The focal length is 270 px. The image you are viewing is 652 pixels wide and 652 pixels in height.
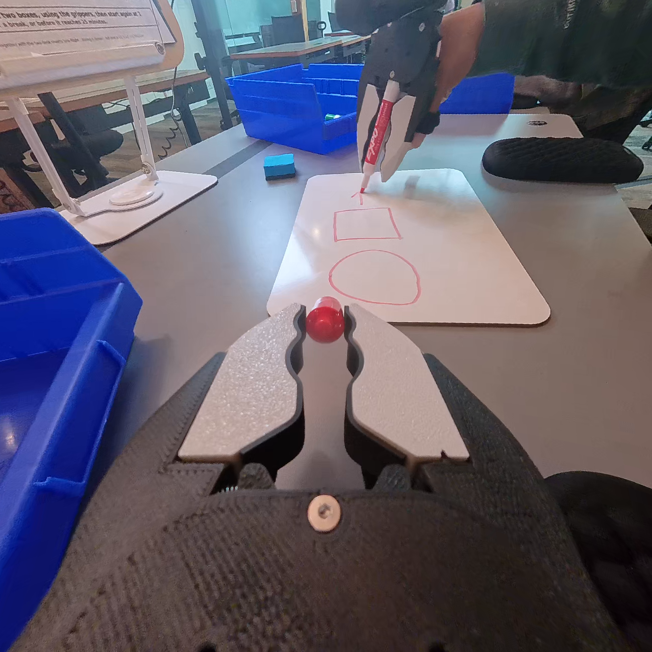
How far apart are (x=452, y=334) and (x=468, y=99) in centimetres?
69.3

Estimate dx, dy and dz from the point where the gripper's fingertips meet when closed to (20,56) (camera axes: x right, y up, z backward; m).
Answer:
(-0.283, 0.242, -0.110)

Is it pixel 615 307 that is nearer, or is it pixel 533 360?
pixel 533 360

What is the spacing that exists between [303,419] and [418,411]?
0.032m

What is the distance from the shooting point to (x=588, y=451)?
14.8 cm

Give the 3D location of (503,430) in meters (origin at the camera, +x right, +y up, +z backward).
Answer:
(0.045, -0.027, -0.070)

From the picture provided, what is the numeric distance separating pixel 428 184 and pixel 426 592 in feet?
1.456

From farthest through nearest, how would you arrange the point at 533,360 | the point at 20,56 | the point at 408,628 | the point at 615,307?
the point at 20,56 > the point at 615,307 > the point at 533,360 > the point at 408,628

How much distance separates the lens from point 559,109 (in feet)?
2.274

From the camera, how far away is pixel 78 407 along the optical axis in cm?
13.7

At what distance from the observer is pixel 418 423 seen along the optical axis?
0.071 m

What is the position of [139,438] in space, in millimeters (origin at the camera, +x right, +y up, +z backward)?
(-45, -27, -66)

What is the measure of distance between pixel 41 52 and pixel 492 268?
0.481 metres

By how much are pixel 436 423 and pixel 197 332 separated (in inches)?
8.24

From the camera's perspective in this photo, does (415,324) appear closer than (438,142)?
Yes

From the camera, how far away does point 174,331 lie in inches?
9.09

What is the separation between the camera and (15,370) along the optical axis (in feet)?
0.692

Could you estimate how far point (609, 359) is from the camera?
185 millimetres

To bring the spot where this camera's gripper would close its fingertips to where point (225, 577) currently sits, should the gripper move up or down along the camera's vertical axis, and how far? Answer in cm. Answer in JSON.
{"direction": "down", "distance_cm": 4.8}

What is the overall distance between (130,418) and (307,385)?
0.118 metres

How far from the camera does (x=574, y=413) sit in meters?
0.162

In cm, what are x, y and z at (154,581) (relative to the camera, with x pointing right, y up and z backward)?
(-2.6, -3.9, -4.2)

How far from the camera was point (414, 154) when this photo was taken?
479mm

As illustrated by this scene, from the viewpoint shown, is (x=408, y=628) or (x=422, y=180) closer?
(x=408, y=628)

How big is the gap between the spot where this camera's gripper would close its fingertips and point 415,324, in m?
0.103

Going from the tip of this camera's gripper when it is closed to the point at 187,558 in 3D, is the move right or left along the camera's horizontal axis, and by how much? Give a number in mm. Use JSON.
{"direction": "left", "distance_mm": 22}

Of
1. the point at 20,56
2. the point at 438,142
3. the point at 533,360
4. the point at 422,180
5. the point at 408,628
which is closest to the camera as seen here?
the point at 408,628
